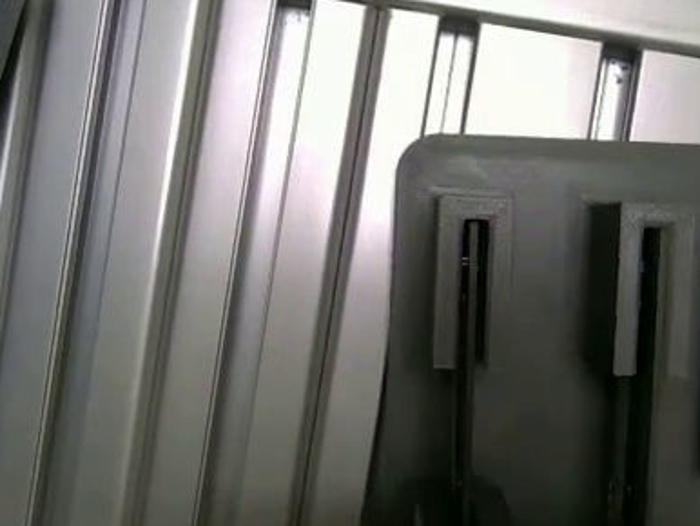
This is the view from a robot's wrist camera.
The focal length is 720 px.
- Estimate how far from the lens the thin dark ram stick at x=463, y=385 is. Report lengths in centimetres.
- Depth: 14.7cm.
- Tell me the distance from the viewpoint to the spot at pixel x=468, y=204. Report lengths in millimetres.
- Estimated at 140mm.
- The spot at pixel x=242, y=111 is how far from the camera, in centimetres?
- Around 17.2cm.
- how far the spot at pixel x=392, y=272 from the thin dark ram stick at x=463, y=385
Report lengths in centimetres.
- The distance is about 3.4cm.
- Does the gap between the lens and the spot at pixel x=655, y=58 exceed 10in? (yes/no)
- No
